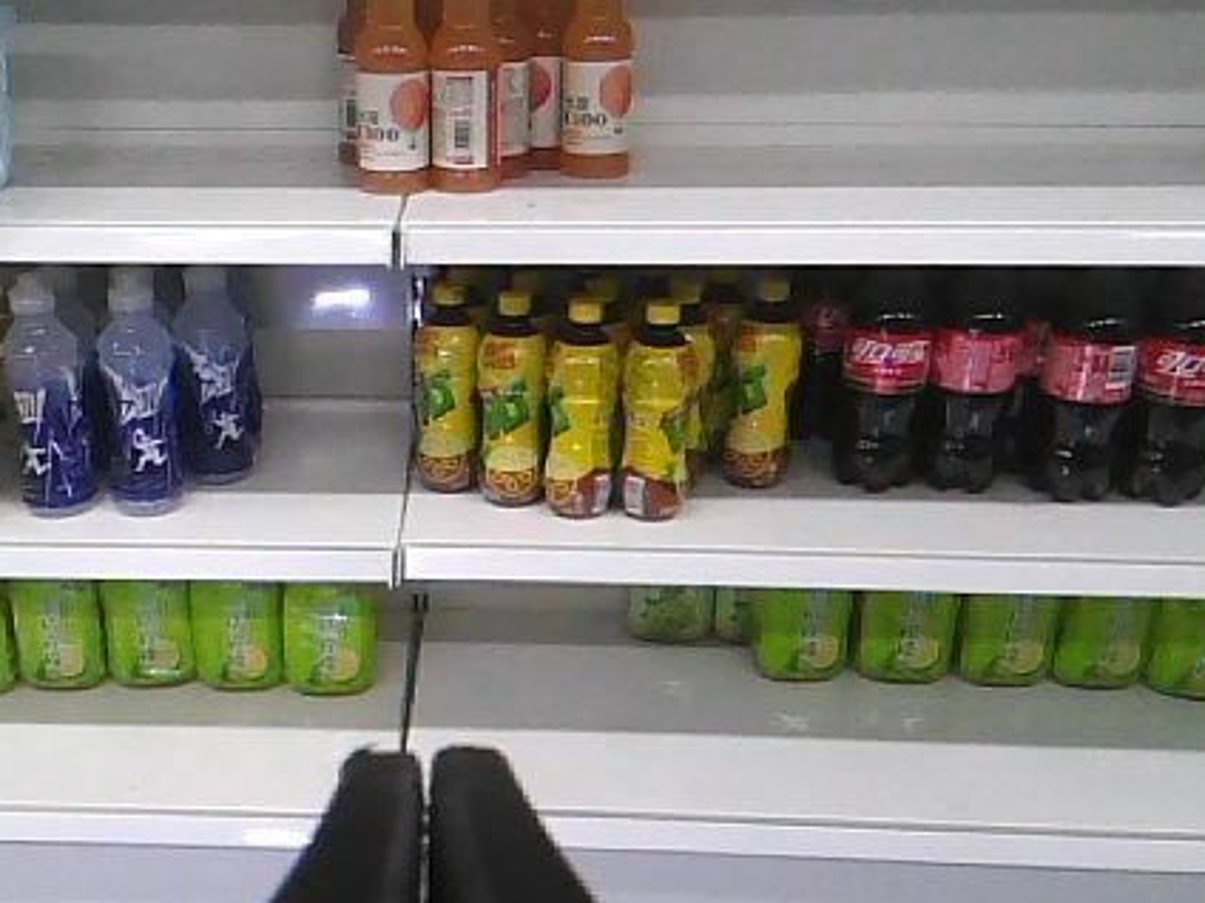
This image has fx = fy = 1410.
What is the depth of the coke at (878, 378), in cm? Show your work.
Actual size ≈ 7.4 cm
Edges: (843, 373), (925, 385)
Size in pixels = √((925 − 843)² + (385 − 373)²) = 83 px
Depth = focal length × actual size ÷ size in pixels = 1410 × 7.4 ÷ 83 = 125.7 cm
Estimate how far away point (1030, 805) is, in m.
1.324
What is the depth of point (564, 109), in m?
1.304
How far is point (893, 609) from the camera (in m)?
1.464
